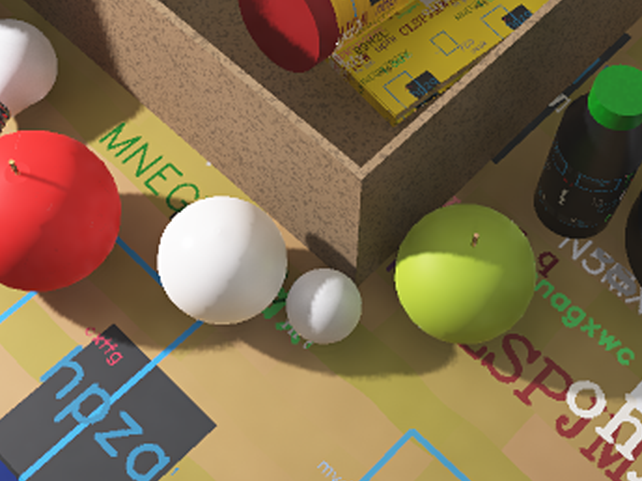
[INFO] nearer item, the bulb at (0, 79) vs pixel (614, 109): Pixel (614, 109)
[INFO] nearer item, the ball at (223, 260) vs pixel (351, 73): The ball at (223, 260)
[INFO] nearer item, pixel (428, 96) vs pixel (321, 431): Pixel (321, 431)
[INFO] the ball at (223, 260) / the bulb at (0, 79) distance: 18.0 cm
